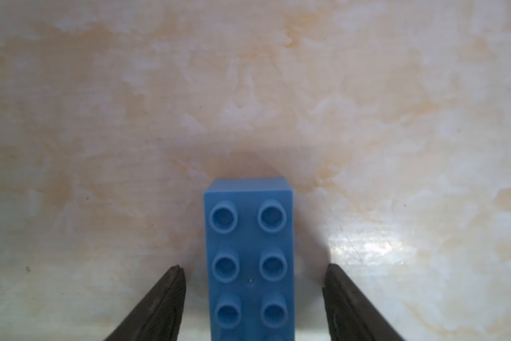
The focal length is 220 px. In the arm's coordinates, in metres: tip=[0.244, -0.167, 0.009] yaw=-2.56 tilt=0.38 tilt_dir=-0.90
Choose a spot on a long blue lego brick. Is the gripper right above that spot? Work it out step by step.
Long blue lego brick: at (248, 266)
Where the gripper would land: (250, 279)
Error right in the image ≈ 0.000 m
Error up in the image ≈ 0.016 m
Image right, in the arm's axes = (cos(yaw), sin(yaw)) = (cos(-2.56), sin(-2.56)) = (-0.836, -0.549)
Image up, in the arm's axes = (-sin(yaw), cos(yaw)) = (0.549, -0.836)
Move = error right · image right + error up · image up = 0.000 · (-0.836, -0.549) + 0.016 · (0.549, -0.836) = (0.009, -0.013) m
Goal = tip + move = (0.244, -0.167) + (0.009, -0.013) = (0.253, -0.180) m
Distance to move = √(0.009² + (-0.013)²) = 0.016 m
Lined up (within 0.02 m)? 0.016 < 0.02, so yes
